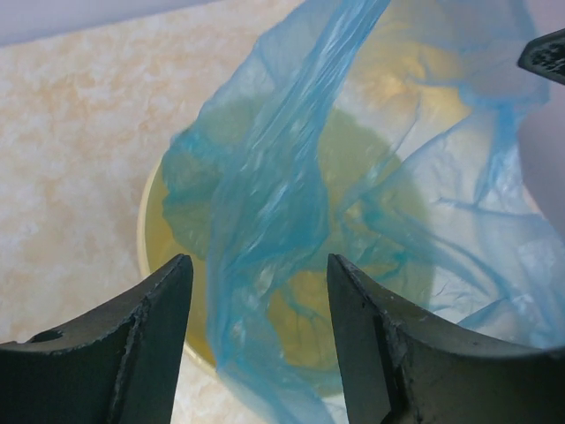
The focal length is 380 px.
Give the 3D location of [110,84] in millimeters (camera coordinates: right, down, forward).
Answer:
(-245, -182, 527)

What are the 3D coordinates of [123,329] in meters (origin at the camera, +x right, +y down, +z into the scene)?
(-0.032, 0.024, 0.075)

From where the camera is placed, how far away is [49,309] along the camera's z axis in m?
0.42

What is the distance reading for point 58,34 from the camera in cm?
52.4

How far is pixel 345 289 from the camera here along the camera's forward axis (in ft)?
0.38

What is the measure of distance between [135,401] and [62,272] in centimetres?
42.9

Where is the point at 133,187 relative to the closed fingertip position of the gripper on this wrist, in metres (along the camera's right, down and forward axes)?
(-0.189, -0.052, 0.347)

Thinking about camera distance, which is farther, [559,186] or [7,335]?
[559,186]

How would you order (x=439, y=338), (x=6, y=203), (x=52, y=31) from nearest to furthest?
1. (x=439, y=338)
2. (x=6, y=203)
3. (x=52, y=31)

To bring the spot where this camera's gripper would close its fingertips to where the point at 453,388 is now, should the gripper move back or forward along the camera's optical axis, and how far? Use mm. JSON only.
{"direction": "back", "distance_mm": 95}

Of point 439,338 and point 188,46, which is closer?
point 439,338

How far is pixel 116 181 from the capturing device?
0.49 meters

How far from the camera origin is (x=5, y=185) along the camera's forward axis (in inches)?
17.48

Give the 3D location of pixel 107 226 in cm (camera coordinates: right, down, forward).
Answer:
(-22.3, 1.8, 47.1)

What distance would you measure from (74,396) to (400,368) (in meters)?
0.06

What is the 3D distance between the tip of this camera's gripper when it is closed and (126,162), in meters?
0.41

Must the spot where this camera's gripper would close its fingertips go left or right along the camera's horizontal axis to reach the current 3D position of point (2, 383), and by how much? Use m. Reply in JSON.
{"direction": "left", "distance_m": 0.024}

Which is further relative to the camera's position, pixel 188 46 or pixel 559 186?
pixel 559 186

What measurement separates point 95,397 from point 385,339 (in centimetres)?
5.6

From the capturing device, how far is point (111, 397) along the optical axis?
0.07m

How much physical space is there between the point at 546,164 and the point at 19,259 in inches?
35.30

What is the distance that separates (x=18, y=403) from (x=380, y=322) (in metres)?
0.07

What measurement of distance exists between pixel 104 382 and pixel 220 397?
1.457 feet

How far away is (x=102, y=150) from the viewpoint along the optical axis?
19.52 inches

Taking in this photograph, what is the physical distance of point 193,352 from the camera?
0.24m

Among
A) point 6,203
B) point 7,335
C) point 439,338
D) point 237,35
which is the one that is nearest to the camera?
point 439,338

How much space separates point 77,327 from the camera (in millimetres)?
76
